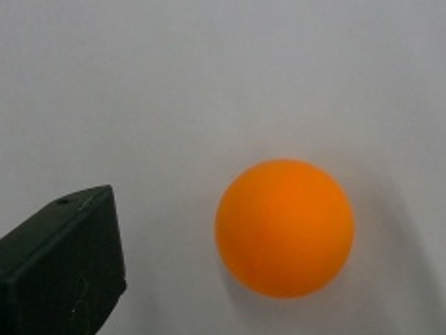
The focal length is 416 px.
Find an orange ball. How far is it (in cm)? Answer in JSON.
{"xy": [285, 229], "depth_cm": 10.6}
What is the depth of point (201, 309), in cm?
13.9
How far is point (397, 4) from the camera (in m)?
0.147
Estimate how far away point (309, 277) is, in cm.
11.2
